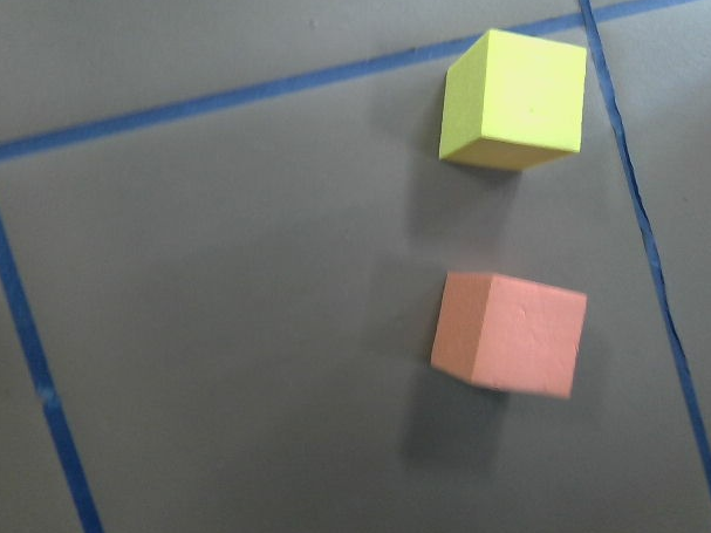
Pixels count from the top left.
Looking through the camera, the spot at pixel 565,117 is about 13 in away.
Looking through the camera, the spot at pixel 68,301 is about 12 in away.
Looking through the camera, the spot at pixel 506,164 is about 14 in away.
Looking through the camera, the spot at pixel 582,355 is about 15 in away.
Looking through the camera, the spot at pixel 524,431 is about 15 in away.
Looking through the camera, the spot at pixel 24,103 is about 12 in away.
